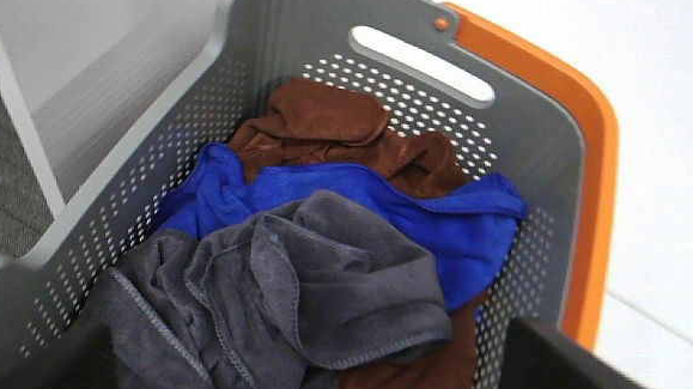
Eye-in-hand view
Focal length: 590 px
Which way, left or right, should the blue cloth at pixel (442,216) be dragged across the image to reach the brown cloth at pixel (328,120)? left
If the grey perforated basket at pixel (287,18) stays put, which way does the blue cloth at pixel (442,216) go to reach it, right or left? left
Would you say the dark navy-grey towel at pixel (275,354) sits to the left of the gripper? yes
